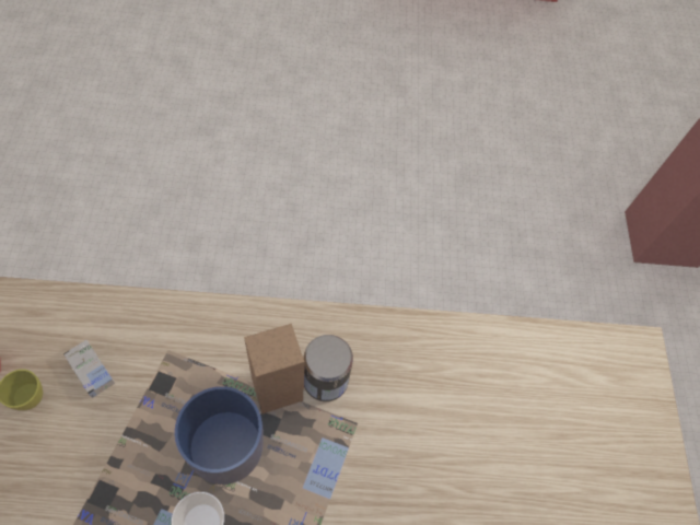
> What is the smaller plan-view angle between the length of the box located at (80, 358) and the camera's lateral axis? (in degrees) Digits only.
52
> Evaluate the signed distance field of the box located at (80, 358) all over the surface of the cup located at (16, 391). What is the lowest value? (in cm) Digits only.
4.8
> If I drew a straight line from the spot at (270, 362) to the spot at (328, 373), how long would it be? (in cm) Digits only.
10.9
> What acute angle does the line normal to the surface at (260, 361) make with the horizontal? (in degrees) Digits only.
90
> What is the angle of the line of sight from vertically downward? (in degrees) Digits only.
29
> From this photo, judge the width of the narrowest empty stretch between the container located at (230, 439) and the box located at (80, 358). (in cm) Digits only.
14.9
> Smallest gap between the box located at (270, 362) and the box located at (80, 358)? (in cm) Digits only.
21.4
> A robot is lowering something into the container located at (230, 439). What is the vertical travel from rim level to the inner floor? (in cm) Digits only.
10.6
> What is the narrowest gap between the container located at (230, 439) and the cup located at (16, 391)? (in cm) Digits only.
23.1
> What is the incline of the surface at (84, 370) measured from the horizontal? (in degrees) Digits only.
0
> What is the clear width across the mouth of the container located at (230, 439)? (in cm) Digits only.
11.1
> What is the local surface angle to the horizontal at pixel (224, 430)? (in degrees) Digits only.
0
